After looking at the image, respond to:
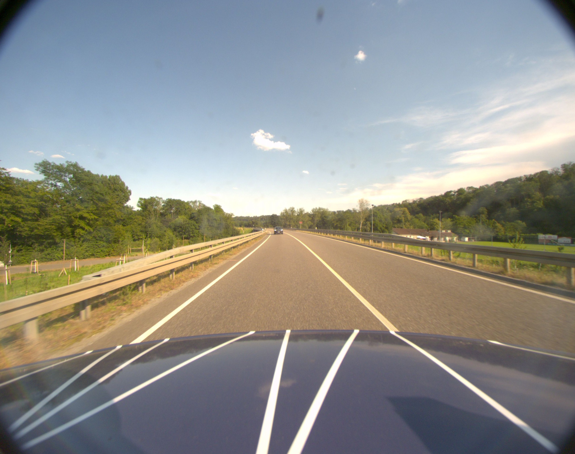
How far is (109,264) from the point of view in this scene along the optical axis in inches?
1313

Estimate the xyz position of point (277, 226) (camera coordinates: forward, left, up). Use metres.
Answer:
(43.91, 2.39, 0.51)

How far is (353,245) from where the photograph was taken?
49.5 feet

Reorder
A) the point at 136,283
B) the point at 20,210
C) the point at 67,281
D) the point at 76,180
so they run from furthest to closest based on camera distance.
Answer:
the point at 76,180 → the point at 20,210 → the point at 67,281 → the point at 136,283

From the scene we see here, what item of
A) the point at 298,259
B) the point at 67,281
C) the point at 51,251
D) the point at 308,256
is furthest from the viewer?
the point at 51,251

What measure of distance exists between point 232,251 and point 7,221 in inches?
1697

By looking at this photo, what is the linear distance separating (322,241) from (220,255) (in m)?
10.8

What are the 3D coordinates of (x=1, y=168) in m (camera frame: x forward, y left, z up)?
(32.38, 45.99, 9.81)

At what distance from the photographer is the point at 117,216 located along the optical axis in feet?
147

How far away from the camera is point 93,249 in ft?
137

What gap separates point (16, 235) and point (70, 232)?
9.16m

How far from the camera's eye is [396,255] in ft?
32.1

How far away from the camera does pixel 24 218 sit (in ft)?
109

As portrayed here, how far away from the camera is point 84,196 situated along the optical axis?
132 feet

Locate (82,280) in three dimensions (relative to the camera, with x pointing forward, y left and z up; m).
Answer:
(20.97, 21.38, -5.37)

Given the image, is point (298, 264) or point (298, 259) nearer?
point (298, 264)

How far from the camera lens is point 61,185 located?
138ft

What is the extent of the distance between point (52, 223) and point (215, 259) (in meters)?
43.8

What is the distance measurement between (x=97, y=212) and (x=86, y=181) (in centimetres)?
642

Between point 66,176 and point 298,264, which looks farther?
point 66,176

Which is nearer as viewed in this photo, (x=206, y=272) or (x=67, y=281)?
(x=206, y=272)

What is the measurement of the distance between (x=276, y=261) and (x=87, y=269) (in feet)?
110

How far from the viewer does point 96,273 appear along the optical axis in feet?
82.1
